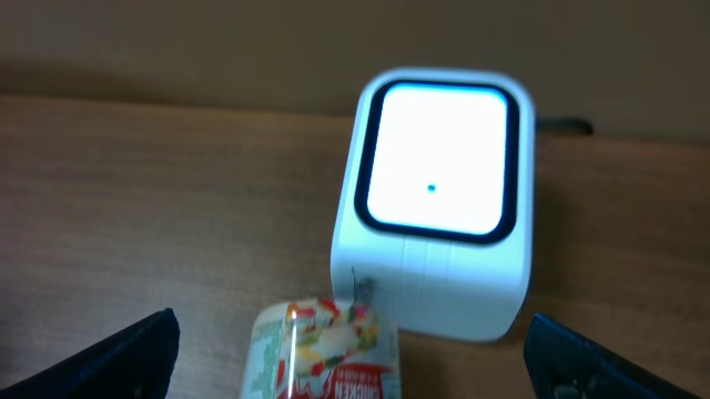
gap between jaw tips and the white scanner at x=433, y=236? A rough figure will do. About 3 in.
